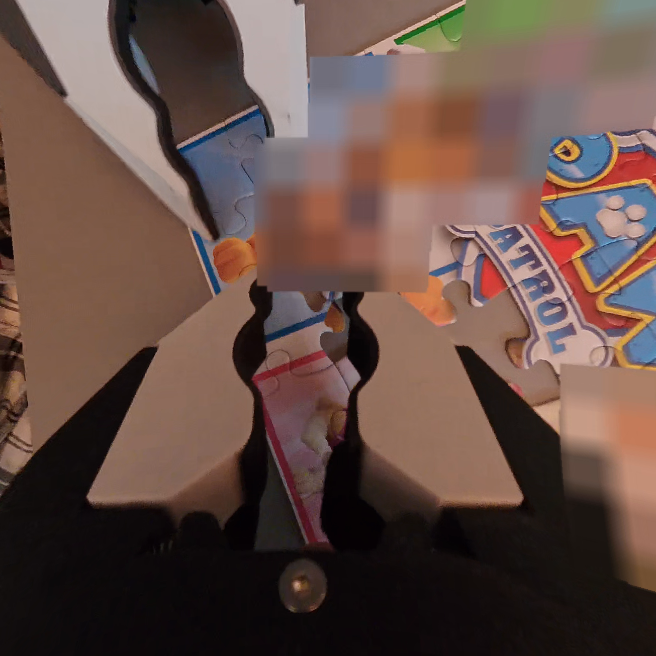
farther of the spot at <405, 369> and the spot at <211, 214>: the spot at <211, 214>
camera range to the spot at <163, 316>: 0.16 m
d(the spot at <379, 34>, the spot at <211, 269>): 0.12 m
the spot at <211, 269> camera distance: 0.16 m
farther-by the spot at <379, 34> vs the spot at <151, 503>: 0.11 m
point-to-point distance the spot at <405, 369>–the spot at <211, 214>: 0.11 m
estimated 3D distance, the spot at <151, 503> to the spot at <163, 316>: 0.11 m
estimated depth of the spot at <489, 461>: 0.07 m
